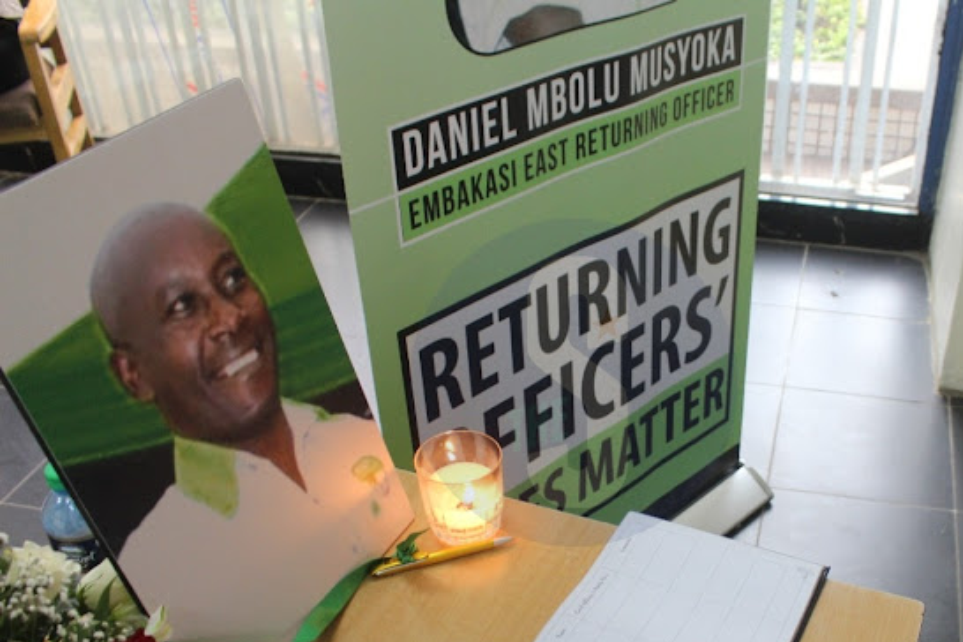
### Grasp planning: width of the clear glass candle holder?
0.07 m

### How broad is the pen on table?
0.01 m

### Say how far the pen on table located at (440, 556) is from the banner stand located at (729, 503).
1.04 m

